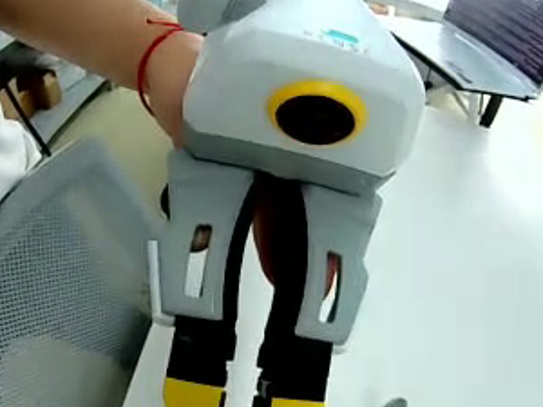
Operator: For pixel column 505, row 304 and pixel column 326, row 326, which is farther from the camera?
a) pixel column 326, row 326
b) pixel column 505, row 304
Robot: b
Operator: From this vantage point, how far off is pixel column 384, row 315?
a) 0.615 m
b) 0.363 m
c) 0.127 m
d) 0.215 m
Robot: b
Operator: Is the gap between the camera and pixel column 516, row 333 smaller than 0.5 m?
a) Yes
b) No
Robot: a
